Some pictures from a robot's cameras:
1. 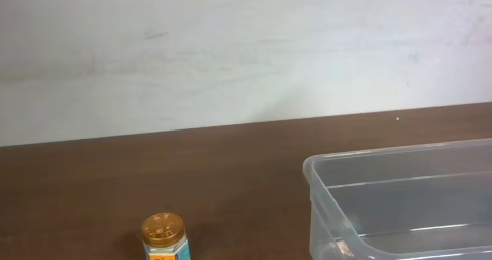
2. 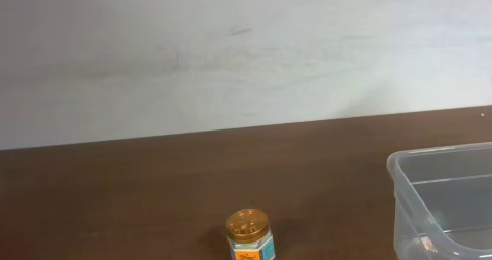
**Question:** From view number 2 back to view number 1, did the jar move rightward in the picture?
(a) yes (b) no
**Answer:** (b) no

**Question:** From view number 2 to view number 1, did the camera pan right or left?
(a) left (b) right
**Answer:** (b) right

